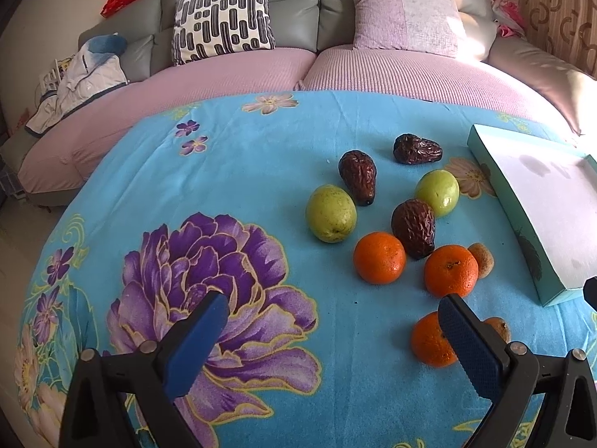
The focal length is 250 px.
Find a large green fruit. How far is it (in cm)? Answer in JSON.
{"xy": [330, 208], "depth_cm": 18.0}
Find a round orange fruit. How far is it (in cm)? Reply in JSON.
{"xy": [430, 345], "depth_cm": 12.3}
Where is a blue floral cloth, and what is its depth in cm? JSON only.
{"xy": [195, 204], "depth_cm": 22.0}
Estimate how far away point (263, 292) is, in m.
0.164
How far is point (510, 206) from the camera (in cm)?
19.9
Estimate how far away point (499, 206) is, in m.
0.221
